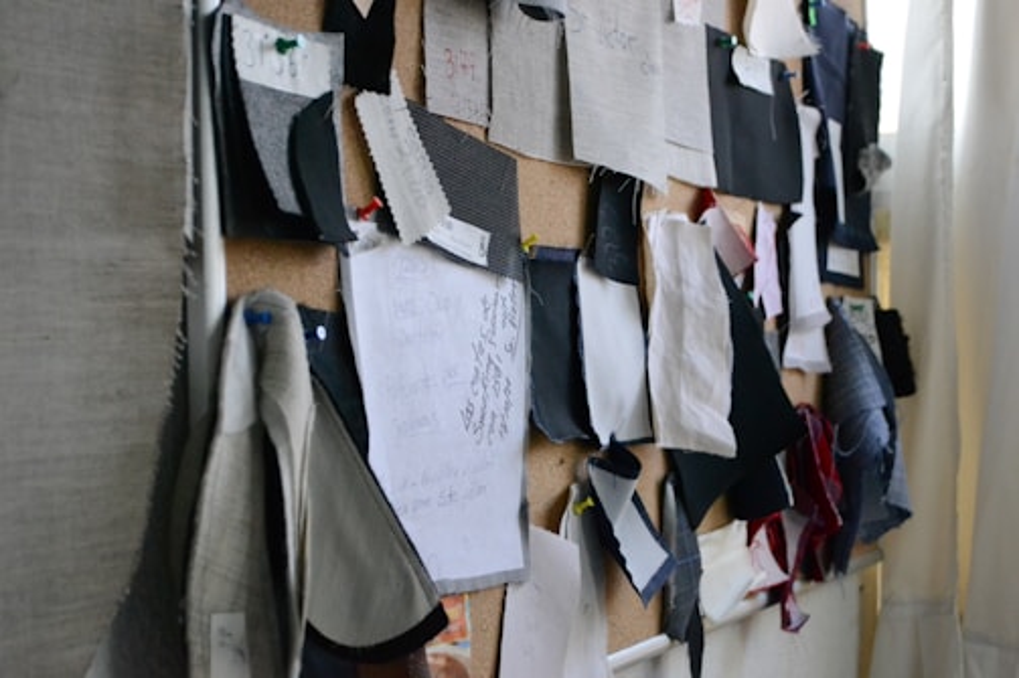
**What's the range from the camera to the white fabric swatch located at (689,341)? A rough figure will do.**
1.08 m.

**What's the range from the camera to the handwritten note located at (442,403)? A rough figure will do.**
0.90 m.

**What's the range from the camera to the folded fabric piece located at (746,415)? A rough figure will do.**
1.12 m.

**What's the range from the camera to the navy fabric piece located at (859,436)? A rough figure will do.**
1.29 m.

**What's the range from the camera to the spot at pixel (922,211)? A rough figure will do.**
1.37 m.

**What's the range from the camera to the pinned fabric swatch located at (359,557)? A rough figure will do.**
0.80 m.

